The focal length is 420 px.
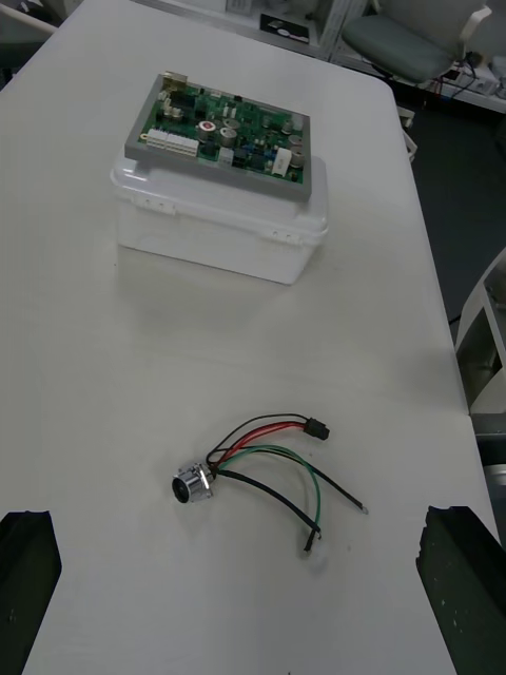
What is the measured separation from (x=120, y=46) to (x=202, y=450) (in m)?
0.829

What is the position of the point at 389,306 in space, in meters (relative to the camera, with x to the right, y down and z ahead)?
(0.196, -0.041, 0.578)

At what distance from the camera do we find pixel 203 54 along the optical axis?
884mm

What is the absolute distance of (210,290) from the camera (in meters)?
0.515

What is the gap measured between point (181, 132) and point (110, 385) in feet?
0.904

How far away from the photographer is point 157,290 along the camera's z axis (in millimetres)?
496

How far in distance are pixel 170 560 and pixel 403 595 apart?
0.211m

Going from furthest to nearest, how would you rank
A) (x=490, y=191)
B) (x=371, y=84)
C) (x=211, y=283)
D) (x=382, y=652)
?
(x=490, y=191), (x=371, y=84), (x=211, y=283), (x=382, y=652)

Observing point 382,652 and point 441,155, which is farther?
point 441,155

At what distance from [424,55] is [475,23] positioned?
25.3 cm

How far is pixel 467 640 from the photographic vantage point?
85 millimetres

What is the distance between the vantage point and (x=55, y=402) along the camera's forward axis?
0.394 m

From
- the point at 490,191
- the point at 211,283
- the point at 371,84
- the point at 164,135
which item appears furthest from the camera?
the point at 490,191

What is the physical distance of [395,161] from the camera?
2.696 feet

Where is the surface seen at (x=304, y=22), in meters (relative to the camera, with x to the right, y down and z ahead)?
(0.368, -2.114, 2.756)

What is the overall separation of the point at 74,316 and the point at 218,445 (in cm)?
21.0

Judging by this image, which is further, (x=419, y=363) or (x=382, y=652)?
(x=419, y=363)

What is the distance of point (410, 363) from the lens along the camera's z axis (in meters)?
0.527

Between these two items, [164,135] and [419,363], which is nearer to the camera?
[164,135]

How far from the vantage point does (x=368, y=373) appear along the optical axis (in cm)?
50.1

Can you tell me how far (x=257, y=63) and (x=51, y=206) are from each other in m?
0.649

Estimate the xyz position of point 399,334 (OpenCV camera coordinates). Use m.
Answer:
(0.199, -0.001, 0.550)

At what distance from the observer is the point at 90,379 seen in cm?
41.5
